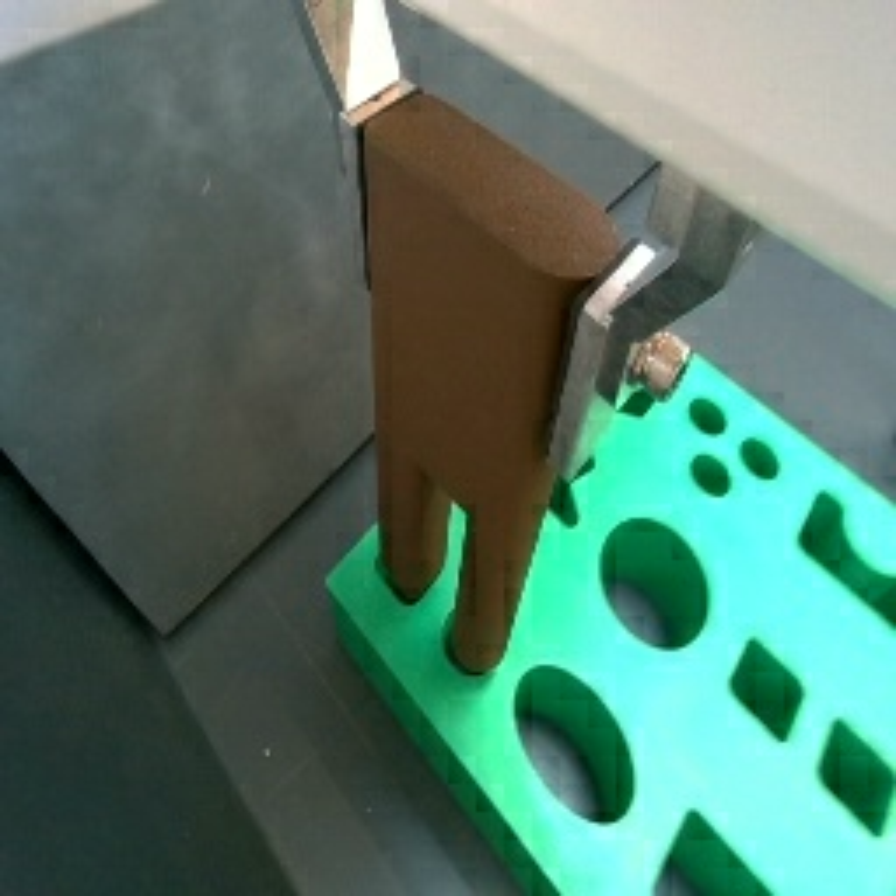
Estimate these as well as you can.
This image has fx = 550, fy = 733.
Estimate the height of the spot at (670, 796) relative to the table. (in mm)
48 millimeters

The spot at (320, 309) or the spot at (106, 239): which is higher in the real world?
the spot at (106, 239)

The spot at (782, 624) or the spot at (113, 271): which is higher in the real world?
the spot at (113, 271)

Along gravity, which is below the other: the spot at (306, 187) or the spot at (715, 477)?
the spot at (715, 477)

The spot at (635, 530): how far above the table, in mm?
41 millimeters

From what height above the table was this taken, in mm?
283 millimeters

